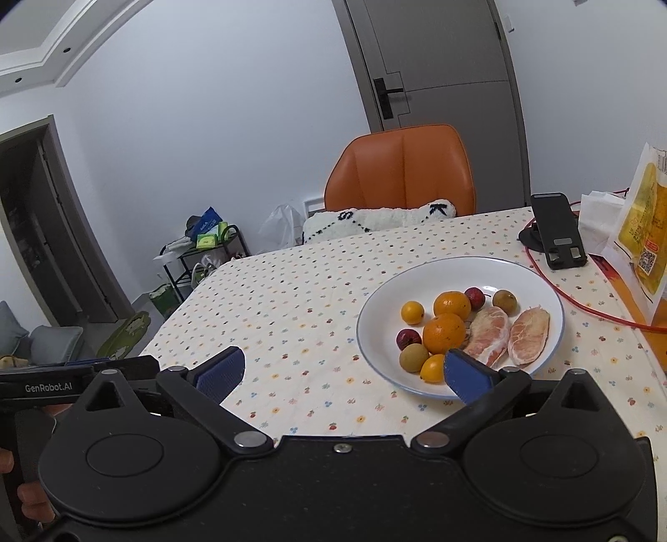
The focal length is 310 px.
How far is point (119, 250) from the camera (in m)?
2.288
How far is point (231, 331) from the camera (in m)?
0.430
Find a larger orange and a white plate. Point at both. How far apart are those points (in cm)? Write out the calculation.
Larger orange: pixel (443, 334), depth ≈ 26.4 cm
White plate: pixel (422, 283), depth ≈ 36.3 cm
Offset in the image plane ≈ 4.3 cm
Depth offset = 36.3 - 26.4 = 9.9 cm
Total distance = √(offset in the image plane² + depth offset²) = √(4.3² + 9.9²) = 10.8 cm
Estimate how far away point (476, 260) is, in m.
0.349
